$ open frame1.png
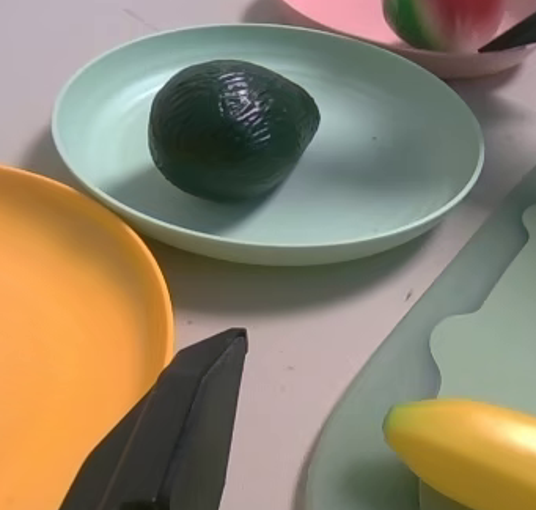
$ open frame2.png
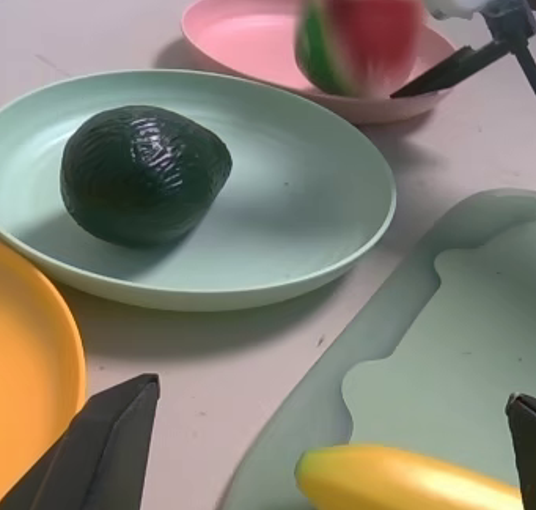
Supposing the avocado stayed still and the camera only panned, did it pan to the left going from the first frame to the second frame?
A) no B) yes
A) no
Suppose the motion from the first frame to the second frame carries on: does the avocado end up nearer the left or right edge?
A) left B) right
A) left
